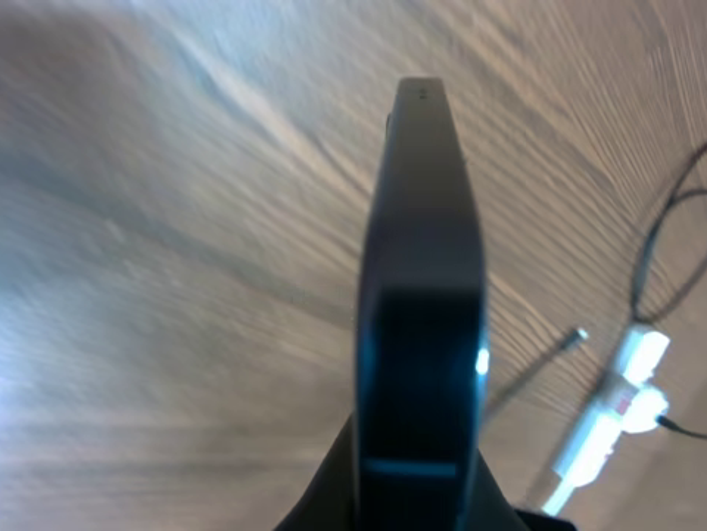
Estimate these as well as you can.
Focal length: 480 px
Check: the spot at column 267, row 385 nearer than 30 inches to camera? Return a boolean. True
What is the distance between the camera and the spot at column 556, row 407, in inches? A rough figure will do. 20
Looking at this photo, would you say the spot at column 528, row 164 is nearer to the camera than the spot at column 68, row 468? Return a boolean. False
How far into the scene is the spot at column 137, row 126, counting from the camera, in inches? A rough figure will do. 8
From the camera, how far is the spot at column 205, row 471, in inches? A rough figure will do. 11
